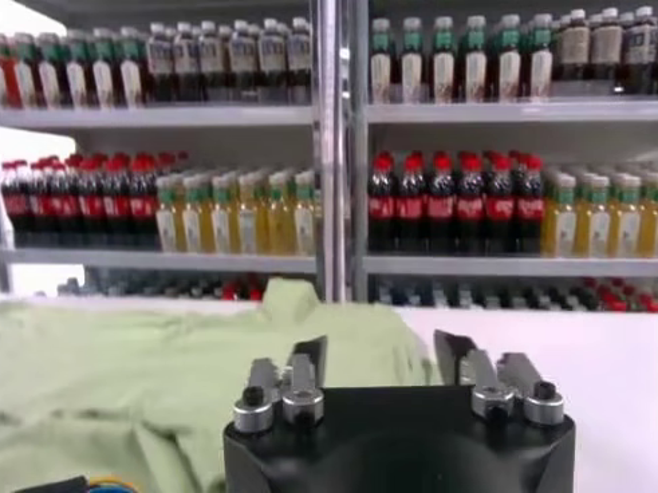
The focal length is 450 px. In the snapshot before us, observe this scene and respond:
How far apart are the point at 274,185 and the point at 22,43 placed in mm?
743

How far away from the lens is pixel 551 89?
3.251ft

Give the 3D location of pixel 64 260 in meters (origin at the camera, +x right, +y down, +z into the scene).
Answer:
(-0.693, 0.038, 1.241)

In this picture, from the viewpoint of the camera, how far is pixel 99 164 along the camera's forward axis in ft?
4.28

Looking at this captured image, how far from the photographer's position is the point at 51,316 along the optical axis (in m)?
0.56

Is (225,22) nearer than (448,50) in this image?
No

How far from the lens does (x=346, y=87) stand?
950mm

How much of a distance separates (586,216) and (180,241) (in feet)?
3.30

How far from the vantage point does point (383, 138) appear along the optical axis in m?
1.34

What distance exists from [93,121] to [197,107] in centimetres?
28.4

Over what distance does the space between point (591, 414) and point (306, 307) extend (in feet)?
1.05

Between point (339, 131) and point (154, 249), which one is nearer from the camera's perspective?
point (339, 131)

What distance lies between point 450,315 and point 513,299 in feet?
2.45

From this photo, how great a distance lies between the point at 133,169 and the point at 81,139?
0.48 m

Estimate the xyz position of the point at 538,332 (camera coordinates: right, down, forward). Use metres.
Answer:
(0.224, 0.092, 0.453)

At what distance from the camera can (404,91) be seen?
1.05 meters

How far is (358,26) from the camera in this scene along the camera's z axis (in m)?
0.99

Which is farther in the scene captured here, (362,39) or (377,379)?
(362,39)

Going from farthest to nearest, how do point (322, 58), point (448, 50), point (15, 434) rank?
point (448, 50), point (322, 58), point (15, 434)

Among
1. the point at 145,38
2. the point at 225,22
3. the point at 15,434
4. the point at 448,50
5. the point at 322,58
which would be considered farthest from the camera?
the point at 225,22

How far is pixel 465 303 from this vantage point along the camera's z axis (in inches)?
43.63

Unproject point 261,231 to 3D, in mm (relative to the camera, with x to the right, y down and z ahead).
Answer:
(-166, -39, 1149)

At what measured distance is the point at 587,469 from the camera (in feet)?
0.86
